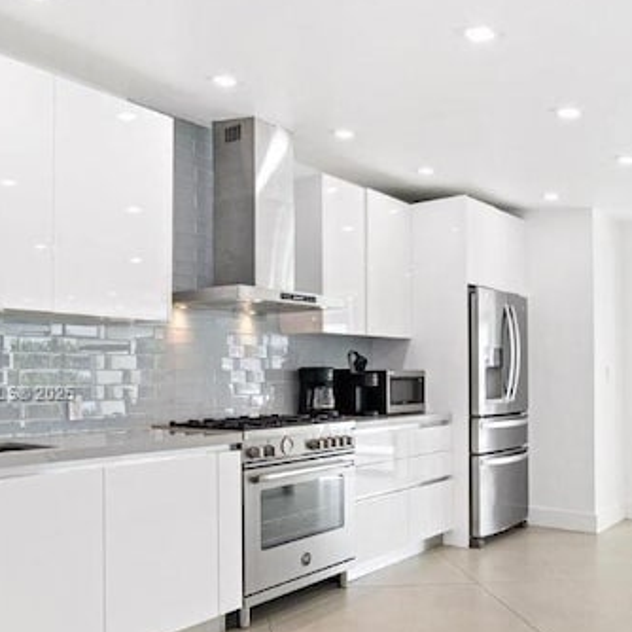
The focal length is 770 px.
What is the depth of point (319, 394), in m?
4.809
